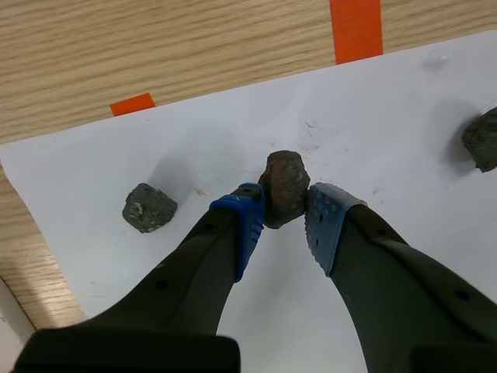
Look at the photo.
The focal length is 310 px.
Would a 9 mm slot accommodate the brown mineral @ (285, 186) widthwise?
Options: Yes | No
No
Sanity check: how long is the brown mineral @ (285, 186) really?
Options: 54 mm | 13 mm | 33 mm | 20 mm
33 mm
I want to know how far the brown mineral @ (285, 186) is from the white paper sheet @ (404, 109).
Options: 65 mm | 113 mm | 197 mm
65 mm
